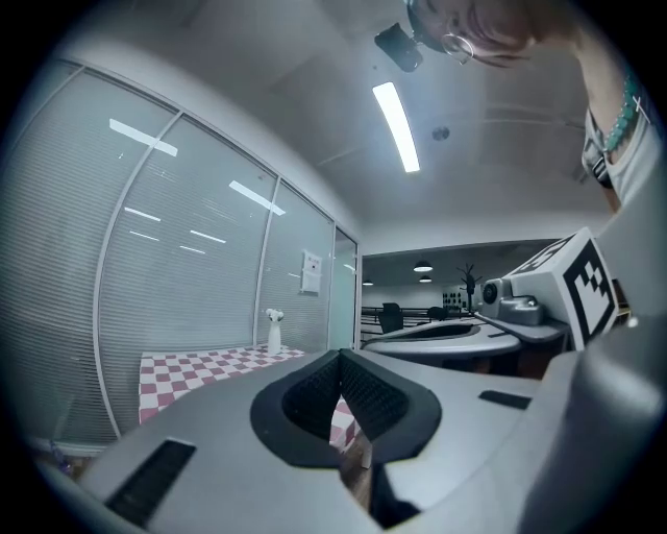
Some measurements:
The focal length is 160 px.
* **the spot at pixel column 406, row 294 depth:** 4.47 m
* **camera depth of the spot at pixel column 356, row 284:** 2.90 m
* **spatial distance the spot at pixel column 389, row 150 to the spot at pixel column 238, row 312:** 2.50 m
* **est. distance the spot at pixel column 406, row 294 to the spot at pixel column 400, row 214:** 2.62 m
